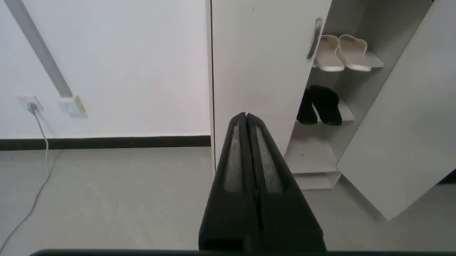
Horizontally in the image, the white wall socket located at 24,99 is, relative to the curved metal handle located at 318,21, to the left.
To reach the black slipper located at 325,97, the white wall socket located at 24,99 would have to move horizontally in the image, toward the right.
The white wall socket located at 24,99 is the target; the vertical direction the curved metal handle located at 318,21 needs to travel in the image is down.
